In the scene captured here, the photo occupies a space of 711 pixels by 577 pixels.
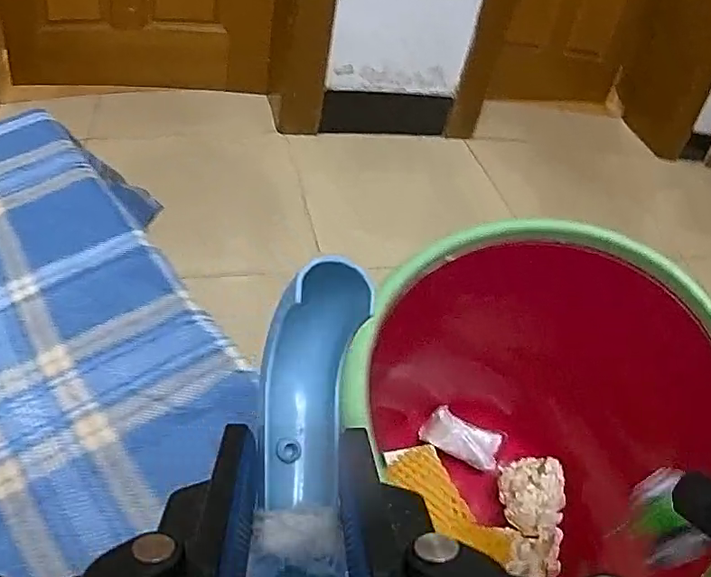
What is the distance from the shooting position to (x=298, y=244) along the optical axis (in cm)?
108.0

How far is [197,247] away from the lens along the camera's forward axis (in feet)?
3.370

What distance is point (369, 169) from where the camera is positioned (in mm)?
1300

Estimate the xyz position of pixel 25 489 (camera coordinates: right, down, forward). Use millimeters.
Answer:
(-109, 68, 154)

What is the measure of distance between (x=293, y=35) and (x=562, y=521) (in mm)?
1119

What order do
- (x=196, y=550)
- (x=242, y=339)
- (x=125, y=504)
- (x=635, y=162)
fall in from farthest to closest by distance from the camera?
(x=635, y=162)
(x=242, y=339)
(x=125, y=504)
(x=196, y=550)

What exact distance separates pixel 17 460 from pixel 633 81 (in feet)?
7.192

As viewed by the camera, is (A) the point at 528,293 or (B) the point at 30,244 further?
(A) the point at 528,293

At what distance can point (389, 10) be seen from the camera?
45.84 inches

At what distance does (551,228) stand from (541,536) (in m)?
0.255

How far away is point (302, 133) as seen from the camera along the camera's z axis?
4.443ft

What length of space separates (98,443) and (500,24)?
4.483ft

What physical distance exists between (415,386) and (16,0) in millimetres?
1483

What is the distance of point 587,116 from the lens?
1830 mm

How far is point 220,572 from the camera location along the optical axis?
0.071 metres

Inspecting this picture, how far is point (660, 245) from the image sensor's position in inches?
52.98

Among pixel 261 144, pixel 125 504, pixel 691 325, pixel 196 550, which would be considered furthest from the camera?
pixel 261 144

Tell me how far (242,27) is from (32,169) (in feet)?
3.992

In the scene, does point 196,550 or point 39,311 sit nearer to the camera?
point 196,550

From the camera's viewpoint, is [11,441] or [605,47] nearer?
[11,441]

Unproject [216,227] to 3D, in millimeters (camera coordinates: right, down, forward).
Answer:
(-275, -123, 1076)

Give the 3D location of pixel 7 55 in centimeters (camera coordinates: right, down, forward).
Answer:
(-98.0, -68.4, 126.4)

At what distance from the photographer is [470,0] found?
1188 mm
